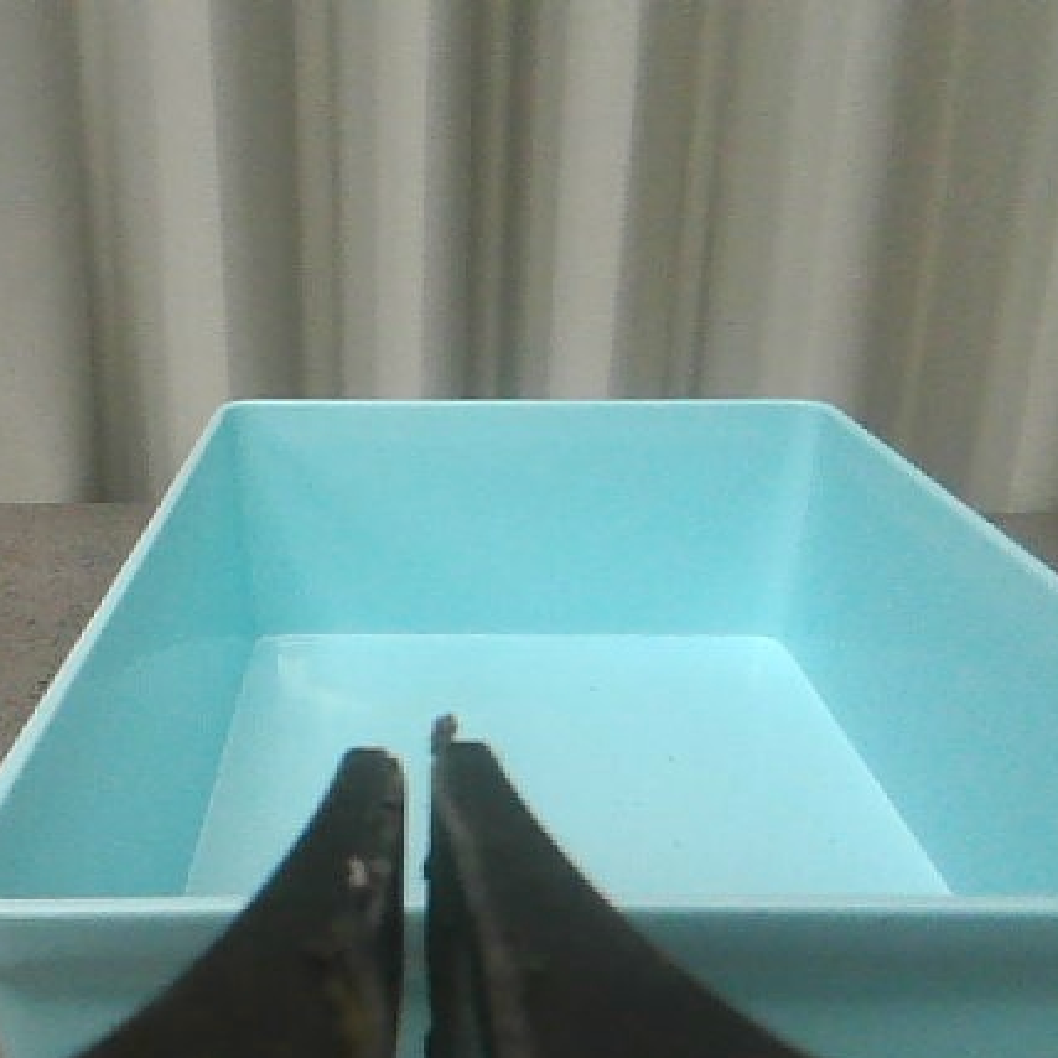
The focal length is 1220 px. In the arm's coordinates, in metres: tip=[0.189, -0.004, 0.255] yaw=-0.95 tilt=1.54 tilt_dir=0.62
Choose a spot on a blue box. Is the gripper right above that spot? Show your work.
Blue box: pixel (875, 774)
Where the gripper would land: below the picture
Gap right in the picture ≈ 0.165 m
Gap up in the picture ≈ 0.245 m
Picture right, in the arm's axes = (cos(yaw), sin(yaw)) = (cos(-0.95), sin(-0.95)) = (0.582, -0.813)
Picture up, in the arm's axes = (-sin(yaw), cos(yaw)) = (0.813, 0.582)
Move = gap right × picture right + gap up × picture up = 0.165 × (0.582, -0.813) + 0.245 × (0.813, 0.582) = (0.295, 0.008) m
Goal = tip + move = (0.189, -0.004) + (0.295, 0.008) = (0.484, 0.004) m
Distance to move = √(0.295² + 0.008²) = 0.295 m
Lined up (within 0.02 m)? 0.295 ≥ 0.02, so no
